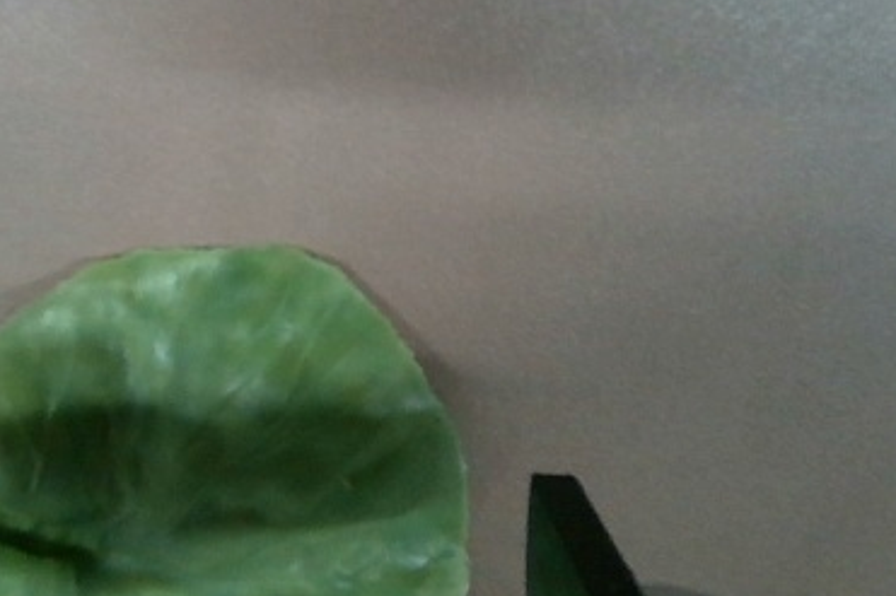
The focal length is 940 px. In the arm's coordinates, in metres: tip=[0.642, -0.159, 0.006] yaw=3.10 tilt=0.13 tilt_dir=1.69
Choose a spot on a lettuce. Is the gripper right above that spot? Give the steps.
Lettuce: pixel (187, 491)
Spot straight below the gripper: (253, 515)
Offset right in the image ≈ -0.011 m
Offset up in the image ≈ 0.005 m
Image right, in the arm's axes = (cos(yaw), sin(yaw)) = (cos(3.10), sin(3.10)) = (-0.999, 0.042)
Image up, in the arm's axes = (-sin(yaw), cos(yaw)) = (-0.042, -0.999)
Move = offset right × image right + offset up × image up = -0.011 × (-0.999, 0.042) + 0.005 × (-0.042, -0.999) = (0.011, -0.005) m
Goal = tip + move = (0.642, -0.159) + (0.011, -0.005) = (0.653, -0.164) m
Length of the move = √(0.011² + (-0.005)²) = 0.012 m
Lined up (within 0.02 m)? 0.012 < 0.02, so yes
